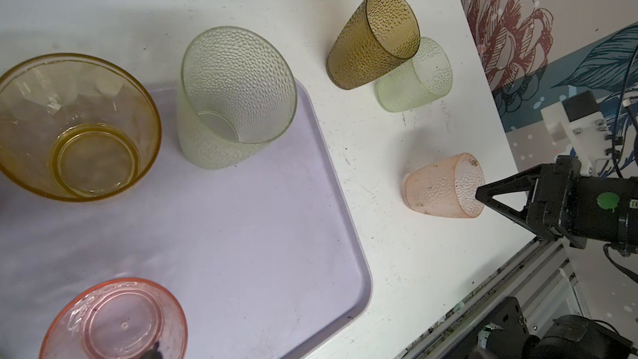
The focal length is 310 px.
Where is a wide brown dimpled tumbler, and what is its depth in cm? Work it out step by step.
Pixel: (375, 40)
Opposite edges: (347, 23), (399, 64)
Size in the image = sqrt((399 - 347)^2 + (64 - 23)^2) = 66 px
Actual size: about 6.9 cm
Distance = focal length * actual size / size in the image = 310 * 6.9 / 66 = 32.4 cm
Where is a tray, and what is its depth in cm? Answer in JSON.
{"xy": [241, 237], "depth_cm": 30.2}
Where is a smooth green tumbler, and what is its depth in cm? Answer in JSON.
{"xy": [417, 83], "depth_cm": 35.9}
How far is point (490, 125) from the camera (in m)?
0.56
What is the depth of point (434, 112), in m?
0.49
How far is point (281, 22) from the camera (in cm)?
37.5
